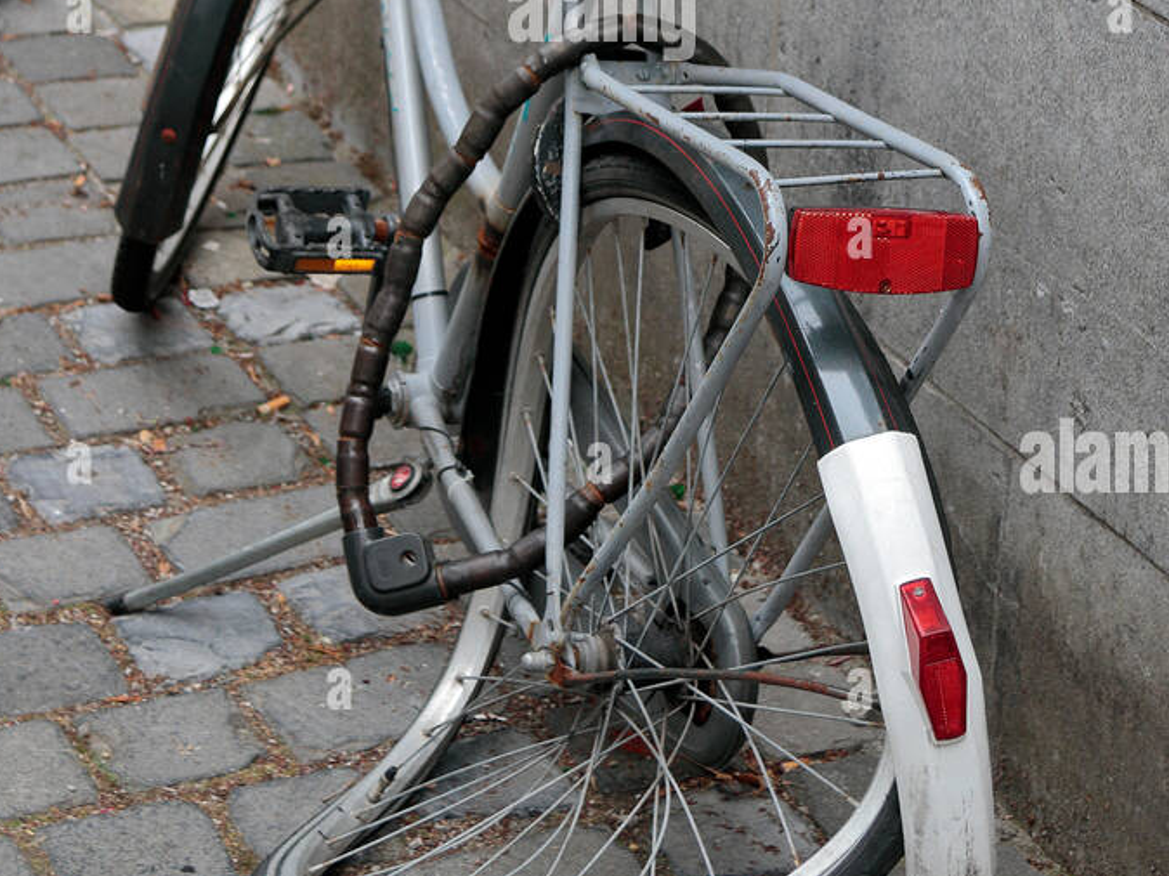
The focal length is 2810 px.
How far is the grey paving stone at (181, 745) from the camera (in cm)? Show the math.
Edges: (93, 755), (246, 728)
True span ≈ 20.5 cm
Span in pixels = sqrt((246 - 93)^2 + (755 - 728)^2) = 155 px
Depth = focal length * true span / span in pixels = 2810 * 20.5 / 155 = 371.6 cm
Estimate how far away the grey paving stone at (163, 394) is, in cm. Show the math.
Edges: (54, 412), (248, 377)
True span ≈ 32.0 cm
Span in pixels = sqrt((248 - 54)^2 + (412 - 377)^2) = 197 px
Depth = focal length * true span / span in pixels = 2810 * 32.0 / 197 = 456.4 cm
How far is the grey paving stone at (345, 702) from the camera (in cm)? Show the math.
Edges: (250, 704), (447, 654)
True span ≈ 27.7 cm
Span in pixels = sqrt((447 - 250)^2 + (704 - 654)^2) = 203 px
Depth = focal length * true span / span in pixels = 2810 * 27.7 / 203 = 383.4 cm
